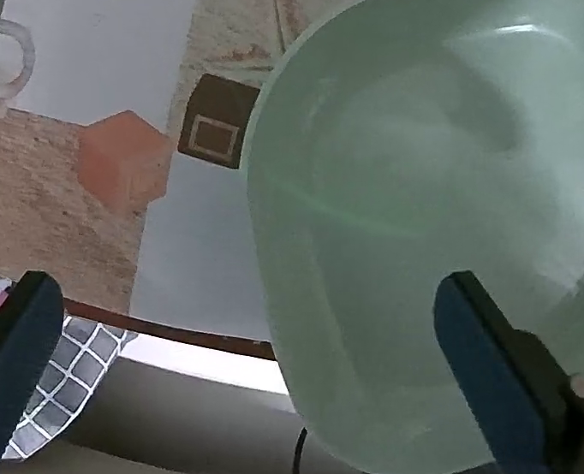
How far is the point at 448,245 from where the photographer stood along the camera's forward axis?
0.495ft

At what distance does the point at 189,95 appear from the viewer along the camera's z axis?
148mm

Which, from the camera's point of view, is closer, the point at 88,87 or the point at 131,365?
the point at 88,87

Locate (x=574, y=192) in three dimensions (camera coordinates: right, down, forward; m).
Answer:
(0.088, -0.010, 0.148)

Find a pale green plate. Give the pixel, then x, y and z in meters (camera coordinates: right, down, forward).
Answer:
[475,205], at (0.054, -0.008, 0.148)

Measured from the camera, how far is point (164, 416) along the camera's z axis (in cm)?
77.0

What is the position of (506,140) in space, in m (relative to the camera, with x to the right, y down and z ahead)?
(0.063, -0.026, 0.144)

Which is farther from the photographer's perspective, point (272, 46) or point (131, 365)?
point (131, 365)

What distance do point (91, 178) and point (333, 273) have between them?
0.078 metres

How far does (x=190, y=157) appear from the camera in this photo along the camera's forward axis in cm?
15.2

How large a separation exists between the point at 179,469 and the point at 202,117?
78.0 cm

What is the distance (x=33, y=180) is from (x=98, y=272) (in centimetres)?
3.6

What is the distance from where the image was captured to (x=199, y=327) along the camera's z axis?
165mm

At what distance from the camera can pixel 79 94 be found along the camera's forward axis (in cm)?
14.7

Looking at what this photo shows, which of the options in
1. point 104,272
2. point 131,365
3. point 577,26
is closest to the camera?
point 577,26

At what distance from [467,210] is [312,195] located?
4.6cm

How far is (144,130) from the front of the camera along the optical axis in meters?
0.150

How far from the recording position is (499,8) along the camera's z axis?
12.9 centimetres
